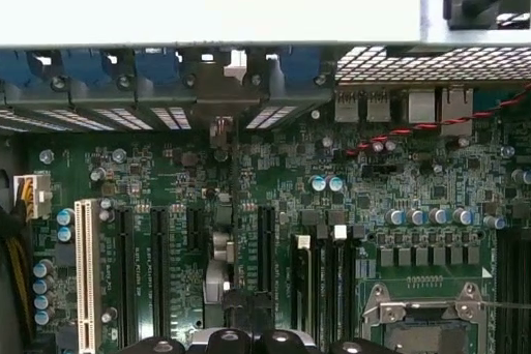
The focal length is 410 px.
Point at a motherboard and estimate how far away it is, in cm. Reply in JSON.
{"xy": [374, 242], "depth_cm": 23.9}
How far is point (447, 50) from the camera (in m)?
0.098
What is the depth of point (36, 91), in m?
0.125
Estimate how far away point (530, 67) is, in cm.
16.8
